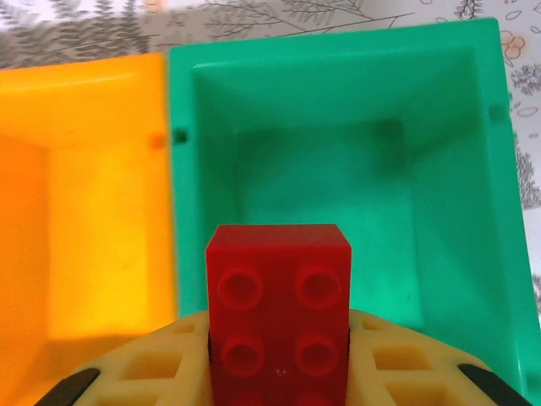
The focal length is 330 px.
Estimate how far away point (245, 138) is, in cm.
19.6
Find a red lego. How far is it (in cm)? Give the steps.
Location: (279, 278)
Endpoints: (210, 315), (348, 315)
Size in pixels = 348 - 210 = 138 px
Real size ~ 2.7 cm
Depth = focal length * real size / size in pixels = 330 * 2.7 / 138 = 6.5 cm
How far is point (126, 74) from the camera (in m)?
0.13
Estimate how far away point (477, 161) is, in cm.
11.8
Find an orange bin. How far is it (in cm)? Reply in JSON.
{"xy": [87, 278], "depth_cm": 19.9}
